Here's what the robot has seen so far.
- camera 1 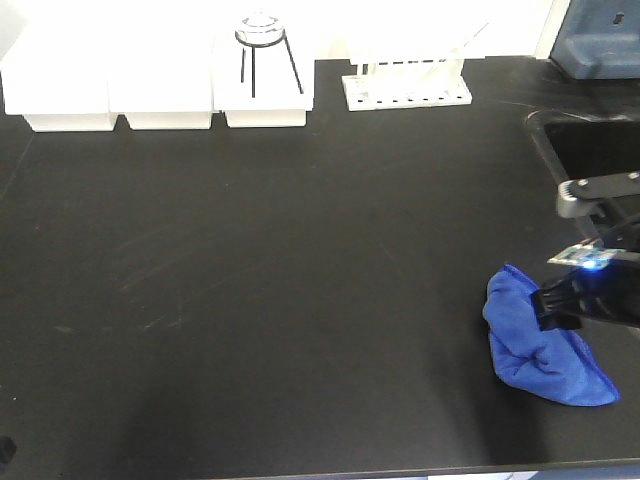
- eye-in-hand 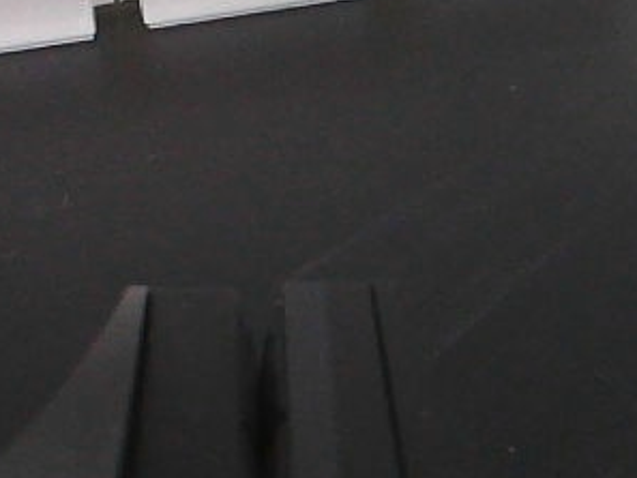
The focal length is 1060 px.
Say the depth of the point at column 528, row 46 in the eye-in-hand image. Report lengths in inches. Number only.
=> 21.2
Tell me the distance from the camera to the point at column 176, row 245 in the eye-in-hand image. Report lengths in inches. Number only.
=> 16.4
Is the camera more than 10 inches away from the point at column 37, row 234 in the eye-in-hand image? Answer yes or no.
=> yes
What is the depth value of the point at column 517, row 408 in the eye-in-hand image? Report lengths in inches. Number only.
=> 13.3
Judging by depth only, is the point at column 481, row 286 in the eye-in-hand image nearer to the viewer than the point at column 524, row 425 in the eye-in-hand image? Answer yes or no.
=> no
